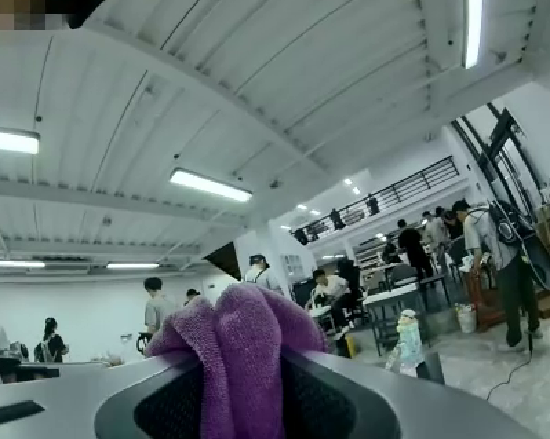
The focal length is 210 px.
Figure out whether the surface at (116, 213) or the surface at (138, 222) is nearer the camera.

surface at (116, 213)

Estimate depth: the surface at (82, 99). [feet] Leave out the unit.

3.8

I need to know which of the surface at (385, 128) and the surface at (303, 175) is farther from the camera.

surface at (303, 175)

Report the point-to-point distance between the surface at (324, 314) and the surface at (385, 128). [feet] Leave out the unit.

9.7

From where this photo was taken, how far away is the surface at (110, 213) (feet)? Leave out the unit.

8.6

camera to the surface at (324, 314) distance pls
[feet] Leave out the unit.

10.0

